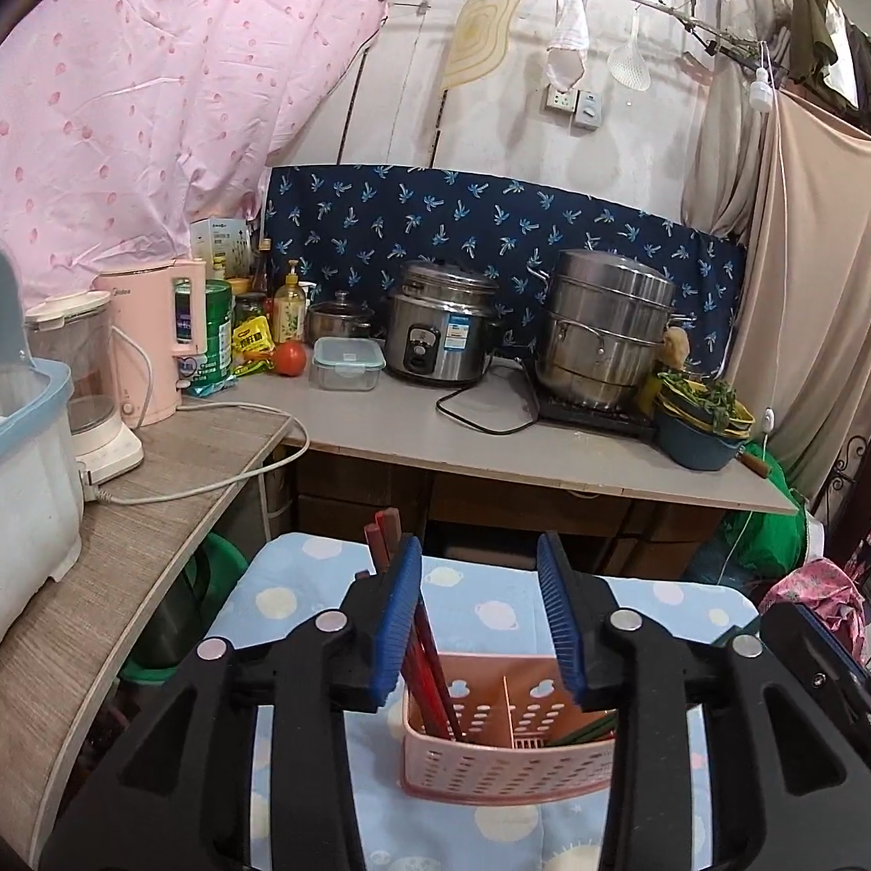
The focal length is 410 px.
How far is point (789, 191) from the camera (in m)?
0.791
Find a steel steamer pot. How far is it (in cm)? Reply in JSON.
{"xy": [608, 309], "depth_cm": 76.4}
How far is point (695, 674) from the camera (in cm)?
6.4
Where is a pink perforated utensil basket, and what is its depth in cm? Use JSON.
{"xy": [518, 691], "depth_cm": 24.3}
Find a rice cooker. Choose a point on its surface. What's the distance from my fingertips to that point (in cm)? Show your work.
Where the fingertips would meet: pixel (476, 542), depth ≈ 13.1 cm
Rice cooker: pixel (441, 333), depth ≈ 86.2 cm
Forward = object depth − fingertip depth = 86.2 − 13.1 = 73.1 cm
Right of the fingertips ≈ -7.7 cm
Down from the fingertips ≈ -25.0 cm
Distance = √(forward² + right² + down²) = √(73.1² + (-7.7)² + (-25.0)²) = 77.6 cm
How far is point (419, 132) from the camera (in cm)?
98.1
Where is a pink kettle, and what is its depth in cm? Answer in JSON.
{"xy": [143, 295], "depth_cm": 42.1}
